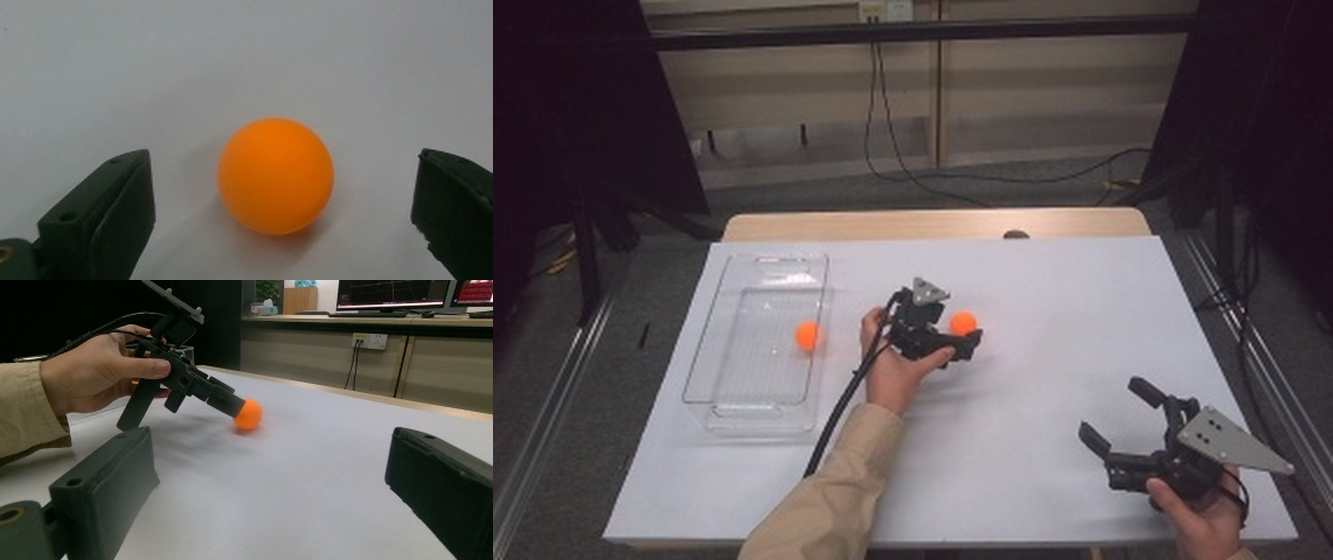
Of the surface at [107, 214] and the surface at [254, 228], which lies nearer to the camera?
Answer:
The surface at [107, 214]
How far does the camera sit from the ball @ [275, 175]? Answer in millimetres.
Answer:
105 mm
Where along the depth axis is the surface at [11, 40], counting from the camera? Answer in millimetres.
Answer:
176 mm
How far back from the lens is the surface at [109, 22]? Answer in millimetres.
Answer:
195 mm
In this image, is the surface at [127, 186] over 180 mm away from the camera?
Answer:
No
